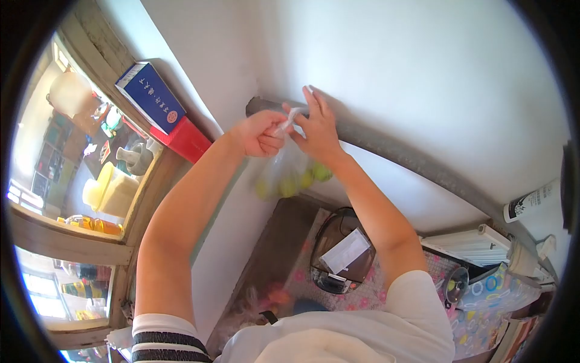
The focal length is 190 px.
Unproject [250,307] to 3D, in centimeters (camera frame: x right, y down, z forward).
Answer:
(-32.1, 92.6, 119.1)

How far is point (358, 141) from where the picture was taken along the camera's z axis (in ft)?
1.229

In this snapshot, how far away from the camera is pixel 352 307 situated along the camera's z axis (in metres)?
0.797

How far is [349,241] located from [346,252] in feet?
0.156

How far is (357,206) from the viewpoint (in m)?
0.349

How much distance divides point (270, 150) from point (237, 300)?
1354 mm

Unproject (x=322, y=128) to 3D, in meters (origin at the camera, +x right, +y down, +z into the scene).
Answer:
(0.060, -0.114, 0.345)

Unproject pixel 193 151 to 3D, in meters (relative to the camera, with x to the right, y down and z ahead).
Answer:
(-0.233, -0.087, 0.390)

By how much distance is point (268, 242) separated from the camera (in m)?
1.291

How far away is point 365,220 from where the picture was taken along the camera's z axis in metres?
0.344

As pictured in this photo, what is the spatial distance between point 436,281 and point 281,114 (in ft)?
4.029

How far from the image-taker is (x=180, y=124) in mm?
324

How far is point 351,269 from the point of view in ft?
2.185

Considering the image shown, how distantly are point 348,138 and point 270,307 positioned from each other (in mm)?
1369

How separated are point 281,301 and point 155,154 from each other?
1315 mm

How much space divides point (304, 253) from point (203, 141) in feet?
2.336

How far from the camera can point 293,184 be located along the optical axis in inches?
21.98

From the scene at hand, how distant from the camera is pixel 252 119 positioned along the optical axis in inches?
11.84
